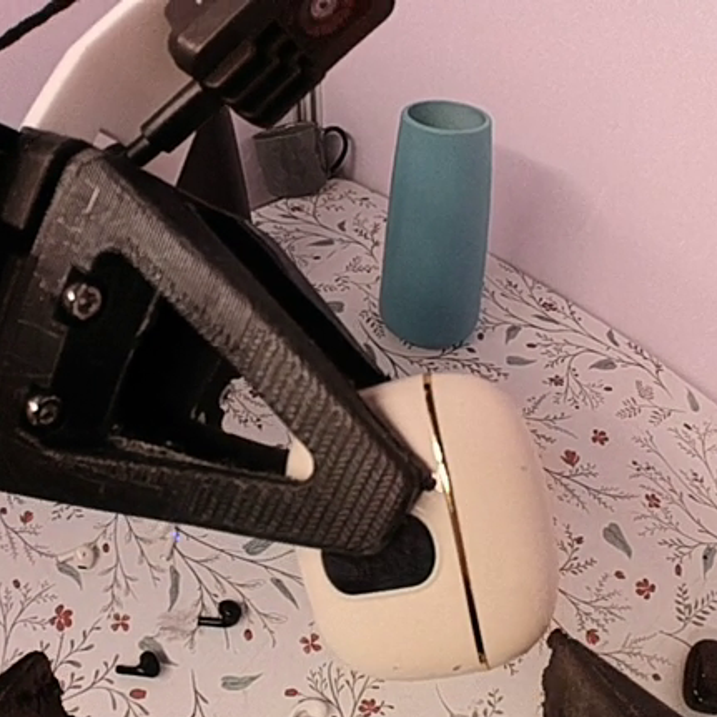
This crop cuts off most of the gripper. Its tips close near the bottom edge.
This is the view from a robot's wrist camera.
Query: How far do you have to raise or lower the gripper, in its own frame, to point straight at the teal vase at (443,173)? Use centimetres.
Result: 7.0 up
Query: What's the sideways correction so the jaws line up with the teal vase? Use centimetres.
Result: 11.1 to the right
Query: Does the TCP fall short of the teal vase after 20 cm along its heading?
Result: yep
